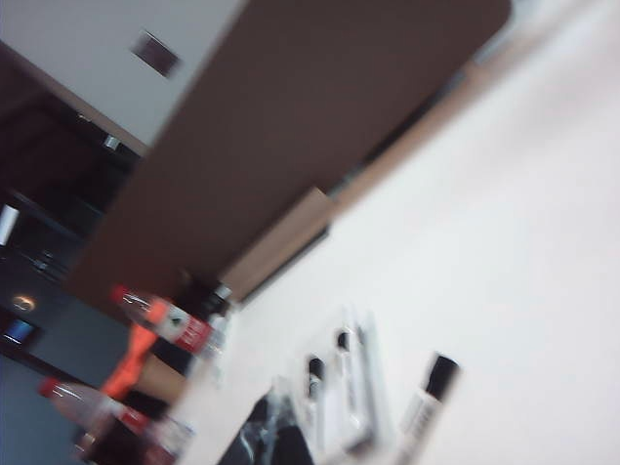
The spot at <141, 135> appears at a camera distance of 115.0 cm.
Between the spot at <302, 31> and the spot at <519, 437>, the lens is nearest to the spot at <519, 437>.
The estimated depth of the spot at <101, 252> from the camera is 104.8 cm.
The spot at <100, 409> sits 80.4 cm from the camera.
